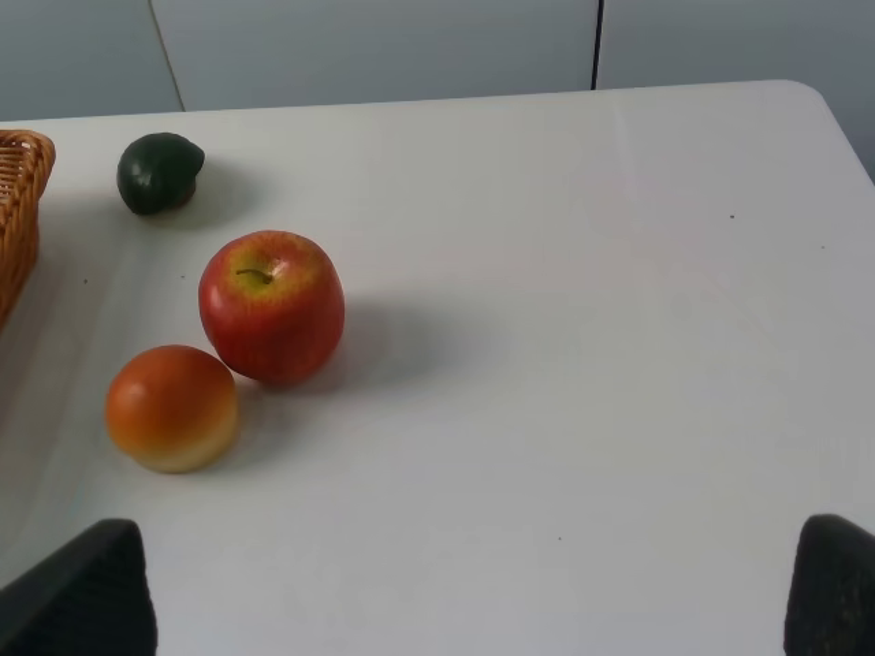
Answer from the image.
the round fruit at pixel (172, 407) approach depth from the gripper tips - 10.8 in
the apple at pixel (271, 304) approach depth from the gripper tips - 12.3 in
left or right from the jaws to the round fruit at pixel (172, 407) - left
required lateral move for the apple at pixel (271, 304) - left
